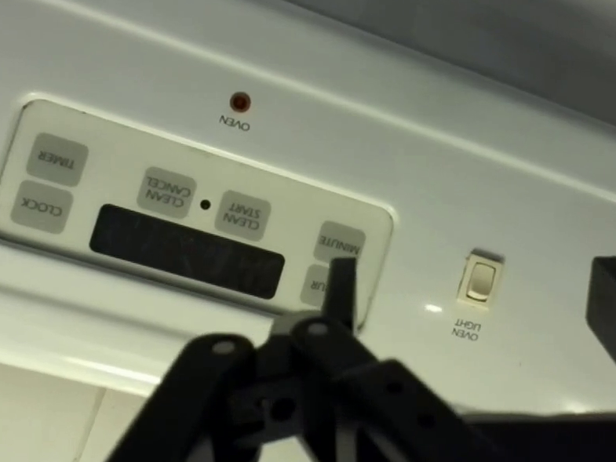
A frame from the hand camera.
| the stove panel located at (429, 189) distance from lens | 9 inches |
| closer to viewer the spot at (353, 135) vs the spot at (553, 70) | The spot at (353, 135) |
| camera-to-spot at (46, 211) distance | 9 inches |
